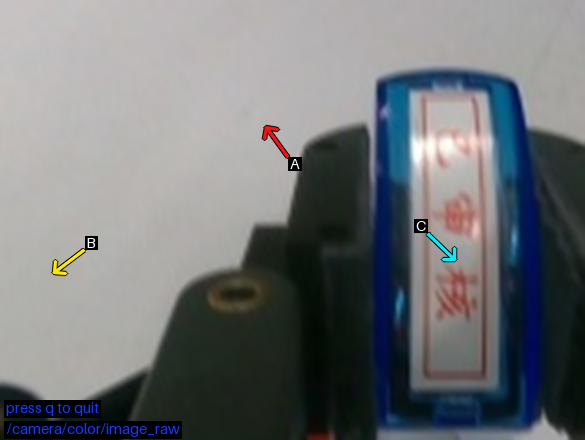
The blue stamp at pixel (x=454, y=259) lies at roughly 0.097 m from the camera.
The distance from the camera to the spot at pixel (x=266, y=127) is 0.261 m.
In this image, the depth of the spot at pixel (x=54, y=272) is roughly 0.234 m.
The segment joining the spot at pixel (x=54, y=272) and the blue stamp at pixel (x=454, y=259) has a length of 0.168 m.
